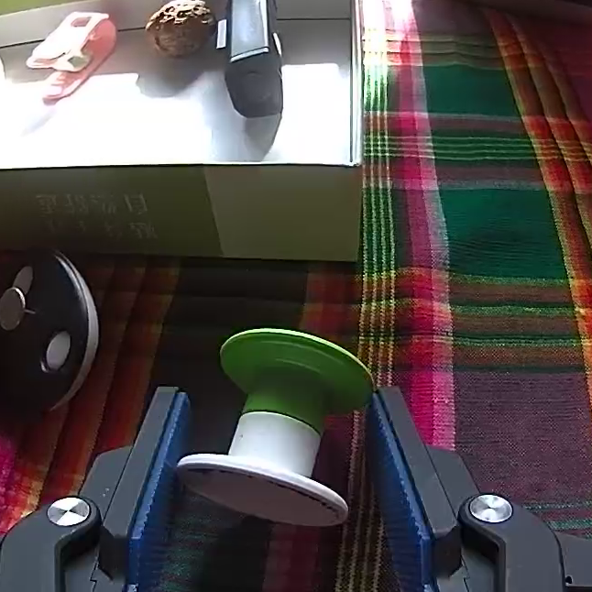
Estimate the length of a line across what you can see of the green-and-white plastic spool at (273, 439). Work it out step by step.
True size ≈ 3.7 cm
Opposite edges: (256, 516), (299, 332)
Size in the image = √((299 - 256)² + (516 - 332)²) = 189 px
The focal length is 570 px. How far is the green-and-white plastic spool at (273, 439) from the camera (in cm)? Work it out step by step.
Depth = focal length · true size / size in the image = 570 · 3.7 / 189 = 11.2 cm
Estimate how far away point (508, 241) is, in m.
0.156
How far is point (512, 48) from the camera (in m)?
0.223
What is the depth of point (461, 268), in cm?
15.1
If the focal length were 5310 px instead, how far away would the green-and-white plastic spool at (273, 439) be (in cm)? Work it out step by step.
Depth = focal length · true size / size in the image = 5310 · 3.7 / 189 = 104.0 cm
